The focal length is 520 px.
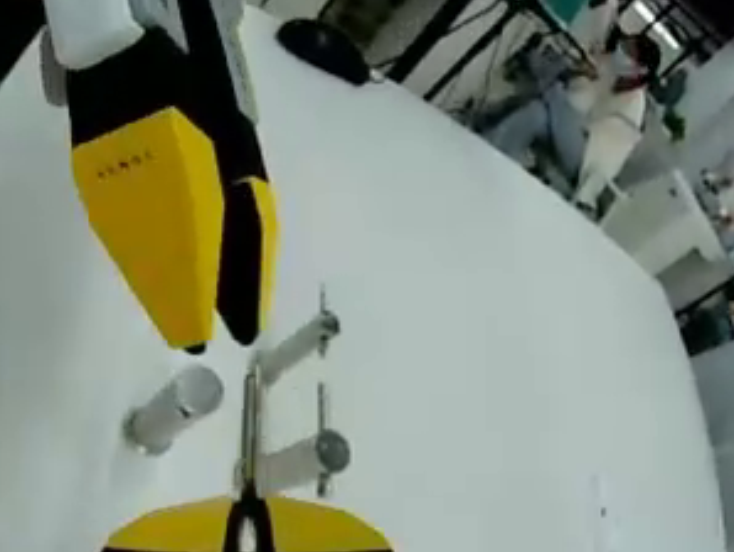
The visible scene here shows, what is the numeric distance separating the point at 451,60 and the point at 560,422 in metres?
1.88

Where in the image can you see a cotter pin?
[254,417]

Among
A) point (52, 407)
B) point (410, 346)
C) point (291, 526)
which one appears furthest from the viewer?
point (410, 346)

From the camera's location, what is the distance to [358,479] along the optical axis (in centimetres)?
28.5

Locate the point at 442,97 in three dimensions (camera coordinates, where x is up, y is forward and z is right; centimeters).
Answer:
(78.7, 225.2, 36.5)

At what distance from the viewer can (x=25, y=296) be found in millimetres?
209

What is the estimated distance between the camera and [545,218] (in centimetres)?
69.6

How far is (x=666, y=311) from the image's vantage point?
38.53 inches

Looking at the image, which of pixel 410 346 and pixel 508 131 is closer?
pixel 410 346

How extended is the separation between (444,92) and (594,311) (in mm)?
1797

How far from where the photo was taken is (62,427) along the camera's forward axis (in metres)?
0.19

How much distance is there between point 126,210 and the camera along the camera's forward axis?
0.321ft

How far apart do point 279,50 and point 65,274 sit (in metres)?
0.35

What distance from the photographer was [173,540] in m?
0.08

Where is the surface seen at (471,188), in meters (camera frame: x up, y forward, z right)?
(0.097, 0.582, 0.121)

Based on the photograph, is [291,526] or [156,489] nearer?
[291,526]

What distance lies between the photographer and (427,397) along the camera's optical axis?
1.173 feet

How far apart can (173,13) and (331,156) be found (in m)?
0.33
